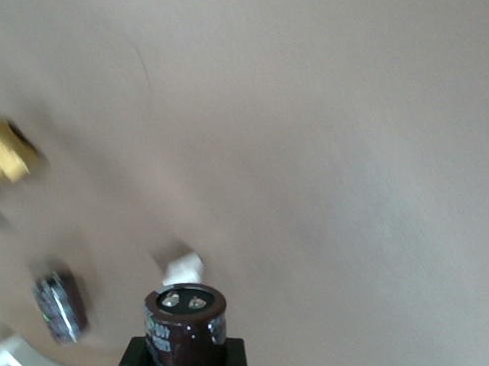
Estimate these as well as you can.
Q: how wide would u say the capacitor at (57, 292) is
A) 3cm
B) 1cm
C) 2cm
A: A
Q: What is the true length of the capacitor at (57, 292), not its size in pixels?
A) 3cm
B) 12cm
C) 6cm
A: C
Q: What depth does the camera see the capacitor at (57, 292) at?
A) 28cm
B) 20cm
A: A
